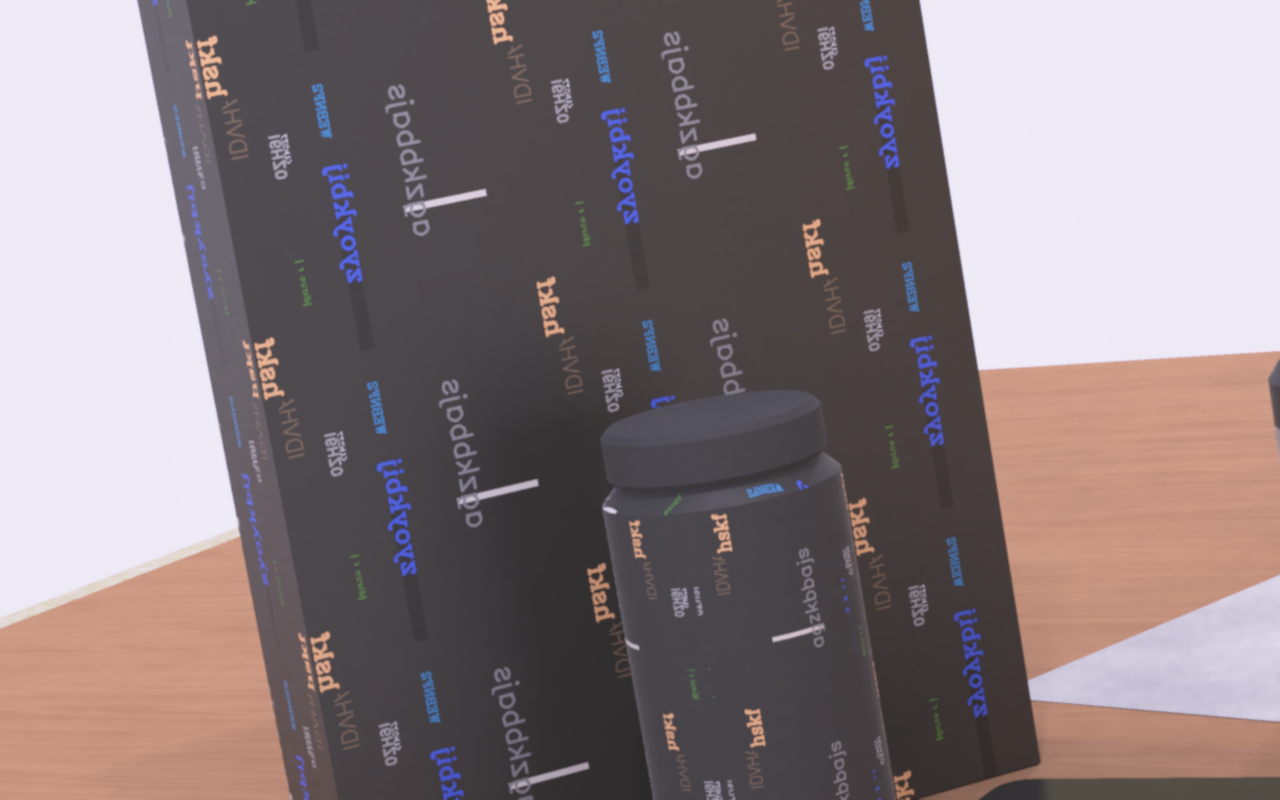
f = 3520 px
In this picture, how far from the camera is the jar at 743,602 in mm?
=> 918 mm.
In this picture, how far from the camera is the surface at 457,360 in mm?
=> 993 mm.
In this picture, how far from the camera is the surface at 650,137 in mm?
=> 1009 mm.
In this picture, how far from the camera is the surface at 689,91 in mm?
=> 1013 mm.
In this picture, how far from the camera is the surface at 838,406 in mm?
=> 1038 mm.
